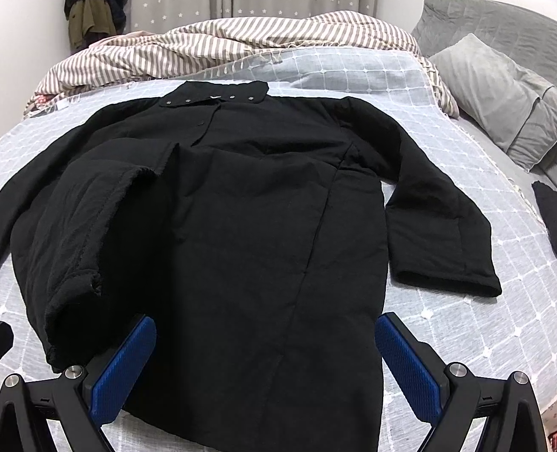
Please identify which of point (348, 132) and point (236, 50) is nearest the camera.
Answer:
point (348, 132)
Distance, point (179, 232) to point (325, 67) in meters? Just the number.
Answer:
0.643
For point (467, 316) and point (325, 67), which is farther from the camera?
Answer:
point (325, 67)
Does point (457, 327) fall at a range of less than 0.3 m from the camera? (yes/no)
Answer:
yes
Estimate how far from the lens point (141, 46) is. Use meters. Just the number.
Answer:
0.610
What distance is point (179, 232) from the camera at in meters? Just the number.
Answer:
0.220
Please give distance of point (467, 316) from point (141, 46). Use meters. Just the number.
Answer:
1.007
